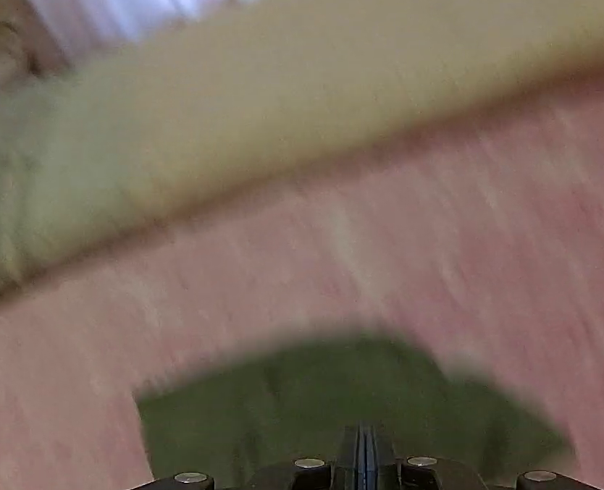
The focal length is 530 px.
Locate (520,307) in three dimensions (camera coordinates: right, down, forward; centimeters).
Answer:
(23.6, 6.4, 54.6)

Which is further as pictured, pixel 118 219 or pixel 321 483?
pixel 118 219

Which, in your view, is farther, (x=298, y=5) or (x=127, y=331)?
(x=298, y=5)

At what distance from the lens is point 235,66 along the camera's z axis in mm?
963

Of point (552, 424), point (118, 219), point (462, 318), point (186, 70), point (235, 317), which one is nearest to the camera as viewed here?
point (552, 424)

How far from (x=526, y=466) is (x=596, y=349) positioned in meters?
0.152

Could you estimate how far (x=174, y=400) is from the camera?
623 mm

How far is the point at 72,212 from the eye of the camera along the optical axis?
845 mm

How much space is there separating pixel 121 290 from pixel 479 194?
21.67 inches

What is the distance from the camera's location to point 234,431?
1.855 feet

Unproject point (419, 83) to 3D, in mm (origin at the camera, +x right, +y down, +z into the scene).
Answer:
(166, -239, 749)

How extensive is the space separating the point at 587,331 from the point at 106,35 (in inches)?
67.00

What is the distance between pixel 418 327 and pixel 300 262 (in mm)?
199

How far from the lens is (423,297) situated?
1.979 ft

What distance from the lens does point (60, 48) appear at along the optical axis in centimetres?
162.5

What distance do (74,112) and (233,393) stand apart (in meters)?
0.805

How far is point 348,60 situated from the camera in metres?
0.836

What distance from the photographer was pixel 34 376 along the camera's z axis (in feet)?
2.480

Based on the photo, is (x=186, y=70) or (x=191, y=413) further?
(x=186, y=70)

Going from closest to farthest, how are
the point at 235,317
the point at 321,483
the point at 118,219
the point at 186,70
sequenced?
1. the point at 321,483
2. the point at 235,317
3. the point at 118,219
4. the point at 186,70

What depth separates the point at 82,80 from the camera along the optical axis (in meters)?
1.244

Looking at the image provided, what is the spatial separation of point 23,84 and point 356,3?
3.702 ft

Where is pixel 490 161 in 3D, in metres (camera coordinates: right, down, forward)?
(0.261, -0.122, 0.716)
